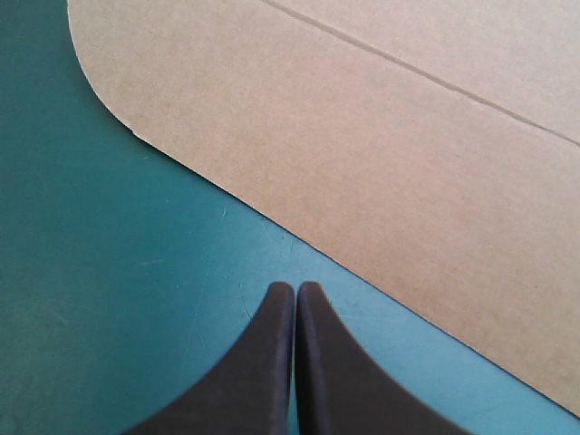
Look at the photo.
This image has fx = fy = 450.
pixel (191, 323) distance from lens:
0.214m.
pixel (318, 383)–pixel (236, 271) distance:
0.151m.
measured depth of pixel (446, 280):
0.209m.
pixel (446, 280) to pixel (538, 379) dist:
0.053m.
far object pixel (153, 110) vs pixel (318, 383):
Pixel (153, 110).
